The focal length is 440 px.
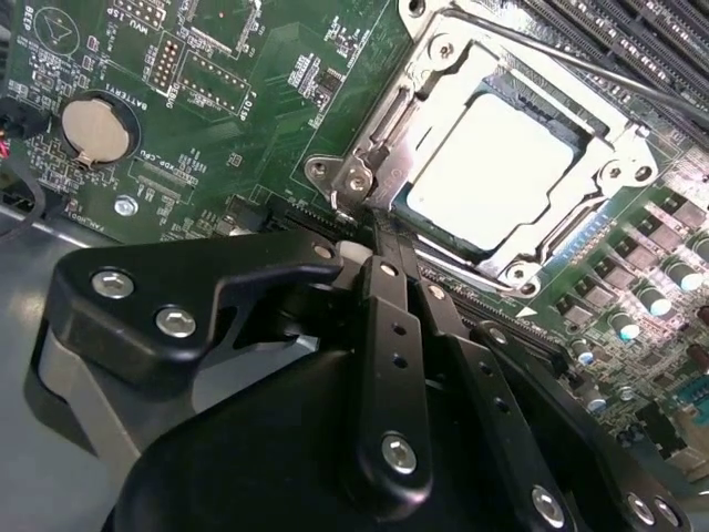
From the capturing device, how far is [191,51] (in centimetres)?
12.8

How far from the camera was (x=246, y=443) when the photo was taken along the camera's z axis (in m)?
0.061

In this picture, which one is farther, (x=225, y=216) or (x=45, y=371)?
(x=225, y=216)

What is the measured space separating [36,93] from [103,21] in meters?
0.033

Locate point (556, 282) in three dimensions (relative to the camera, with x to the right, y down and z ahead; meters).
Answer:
(0.080, 0.007, 0.172)

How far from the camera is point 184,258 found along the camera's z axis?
8.4 centimetres

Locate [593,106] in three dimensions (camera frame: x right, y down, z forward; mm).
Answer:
(74, -48, 134)

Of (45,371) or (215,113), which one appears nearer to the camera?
(45,371)

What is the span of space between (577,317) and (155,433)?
160 mm

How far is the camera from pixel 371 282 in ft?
0.353

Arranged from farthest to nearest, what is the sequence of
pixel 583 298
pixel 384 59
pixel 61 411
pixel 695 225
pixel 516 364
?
pixel 583 298, pixel 695 225, pixel 384 59, pixel 516 364, pixel 61 411

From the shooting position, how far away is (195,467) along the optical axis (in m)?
0.055

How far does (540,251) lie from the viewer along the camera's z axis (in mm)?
159

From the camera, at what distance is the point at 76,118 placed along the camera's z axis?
0.132 m

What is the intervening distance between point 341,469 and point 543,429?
0.186 ft

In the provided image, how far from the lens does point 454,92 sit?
5.00 inches

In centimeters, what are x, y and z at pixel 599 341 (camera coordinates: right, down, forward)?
(10.7, 3.4, 18.9)

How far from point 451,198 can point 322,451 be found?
10.0 cm

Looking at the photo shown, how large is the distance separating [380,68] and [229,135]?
0.171 ft

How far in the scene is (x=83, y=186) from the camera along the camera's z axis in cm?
15.1

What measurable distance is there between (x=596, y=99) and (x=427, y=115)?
53mm

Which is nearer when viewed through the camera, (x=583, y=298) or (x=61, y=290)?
(x=61, y=290)

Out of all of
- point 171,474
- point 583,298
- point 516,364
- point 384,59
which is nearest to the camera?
point 171,474
